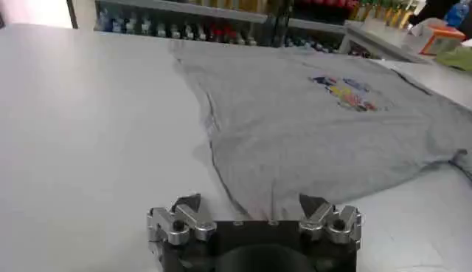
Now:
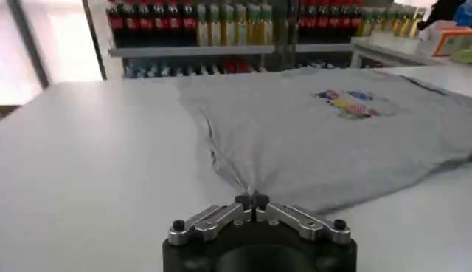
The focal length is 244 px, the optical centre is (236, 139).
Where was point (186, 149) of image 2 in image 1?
[177, 128]
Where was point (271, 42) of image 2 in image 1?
[263, 11]
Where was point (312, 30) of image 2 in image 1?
[308, 5]
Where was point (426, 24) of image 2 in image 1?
[420, 19]
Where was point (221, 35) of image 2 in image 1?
out of view
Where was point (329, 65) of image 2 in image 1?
[318, 45]
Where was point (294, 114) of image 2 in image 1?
[291, 99]
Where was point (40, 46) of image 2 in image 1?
out of view
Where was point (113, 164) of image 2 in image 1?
[93, 137]
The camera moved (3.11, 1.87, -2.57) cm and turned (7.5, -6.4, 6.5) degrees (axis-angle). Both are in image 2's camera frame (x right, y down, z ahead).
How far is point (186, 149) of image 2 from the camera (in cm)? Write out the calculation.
Same point in image 1: (177, 128)
Lens distortion: small
With the camera's turn undone = (177, 128) rotated by (-7.5, 6.4, -6.5) degrees = (206, 165)
Disparity in x = 206 - 186 = 20 px
Pixels from centre = 206 - 236 = -30 px
Depth = (focal length · move right - pixels from centre · move ahead) / disparity = (244 · 3.11 - (-30) · (-2.57)) / 20 = (758.84 - 77.1) / 20 = 681.74 / 20 = 34.1 cm
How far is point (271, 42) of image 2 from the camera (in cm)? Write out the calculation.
Same point in image 1: (263, 11)
Lens distortion: small
With the camera's turn undone = (263, 11) rotated by (-7.5, 6.4, -6.5) degrees = (276, 44)
Disparity in x = 276 - 271 = 5 px, too small to triangulate
Depth ≈ 137.9 cm
